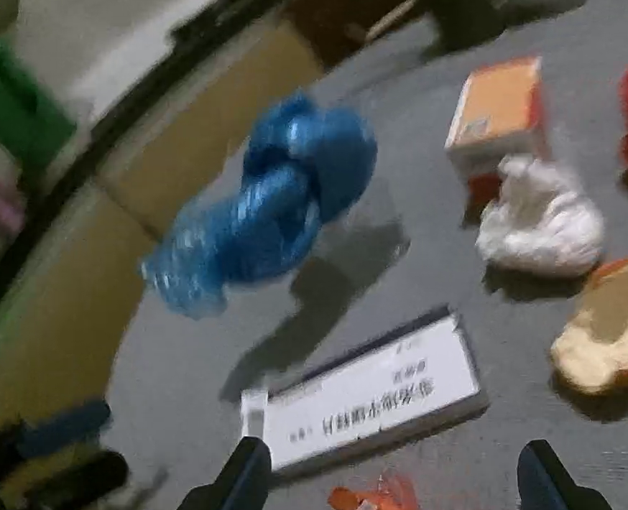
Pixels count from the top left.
Input: I want to know how far point (150, 122) is from the camera. Answer in centimeters. Round it.
Output: around 62cm
Input: what is distance of point (313, 160) to the camera
Answer in centimeters. Round it.
Output: around 21cm
Input: Estimate the real-world distance between point (435, 151) and point (506, 8). Answer in centimeters. Round it.
Output: around 24cm
Input: which is nearer, point (506, 8) or point (276, 373)
Output: point (276, 373)
Input: delta depth point (379, 65) vs point (435, 151), in centimeters? Round it.
Output: around 23cm
Input: How much distance separates the camera from point (552, 267), in centimeters? Round it.
Output: around 16cm
